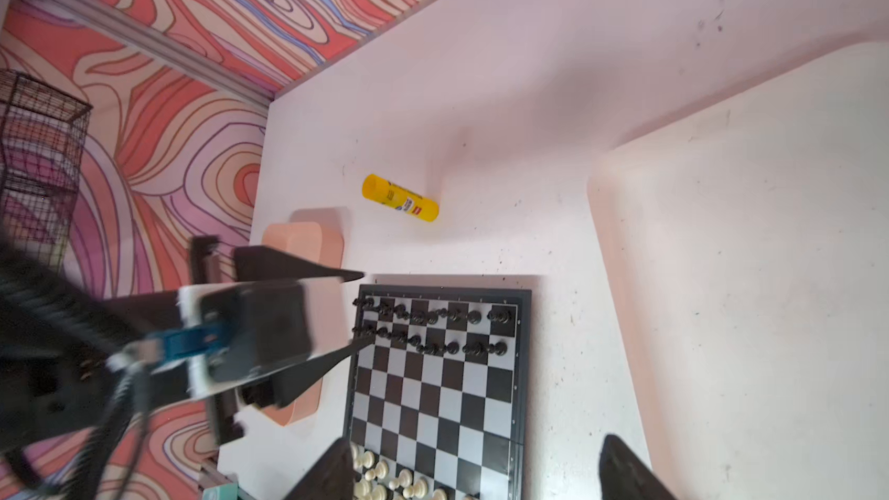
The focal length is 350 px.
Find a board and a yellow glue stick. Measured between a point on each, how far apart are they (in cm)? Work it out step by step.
Board: at (436, 410), depth ≈ 36.3 cm
Yellow glue stick: at (381, 191), depth ≈ 36.4 cm
Offset in the image plane ≈ 21.8 cm
Depth offset = 36.4 − 36.3 = 0.1 cm
Total distance = √(offset in the image plane² + depth offset²) = √(21.8² + 0.1²) = 21.8 cm
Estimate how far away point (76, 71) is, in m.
0.589
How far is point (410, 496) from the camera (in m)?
0.343
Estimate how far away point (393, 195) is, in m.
0.374
